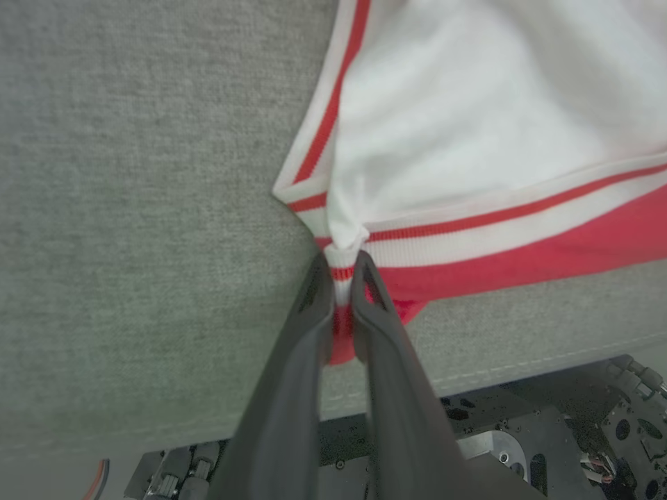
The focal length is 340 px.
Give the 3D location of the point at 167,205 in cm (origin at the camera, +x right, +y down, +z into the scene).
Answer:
(-4.1, -1.1, 8.2)

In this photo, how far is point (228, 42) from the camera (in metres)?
0.079

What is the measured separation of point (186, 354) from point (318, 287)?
4.1cm

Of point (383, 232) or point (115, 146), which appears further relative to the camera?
point (383, 232)

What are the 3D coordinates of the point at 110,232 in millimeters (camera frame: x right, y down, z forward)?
(-54, -4, 80)

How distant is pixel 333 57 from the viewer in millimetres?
84

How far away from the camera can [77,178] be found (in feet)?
0.250

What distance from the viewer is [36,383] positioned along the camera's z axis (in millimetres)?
84

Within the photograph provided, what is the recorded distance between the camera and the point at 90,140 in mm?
75

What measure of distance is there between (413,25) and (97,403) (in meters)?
0.131

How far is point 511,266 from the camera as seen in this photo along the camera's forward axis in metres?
0.113

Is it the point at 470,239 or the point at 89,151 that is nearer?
the point at 89,151

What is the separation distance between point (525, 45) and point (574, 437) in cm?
49.1

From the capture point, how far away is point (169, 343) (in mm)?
90

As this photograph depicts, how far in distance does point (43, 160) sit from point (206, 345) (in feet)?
0.195

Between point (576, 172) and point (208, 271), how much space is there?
0.122m

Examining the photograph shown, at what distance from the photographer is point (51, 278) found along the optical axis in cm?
7.9

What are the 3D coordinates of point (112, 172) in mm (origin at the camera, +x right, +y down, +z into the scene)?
(-52, -18, 78)

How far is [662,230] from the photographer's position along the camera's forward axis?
12.7 cm

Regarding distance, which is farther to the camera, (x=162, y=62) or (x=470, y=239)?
(x=470, y=239)

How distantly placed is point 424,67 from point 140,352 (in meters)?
0.108
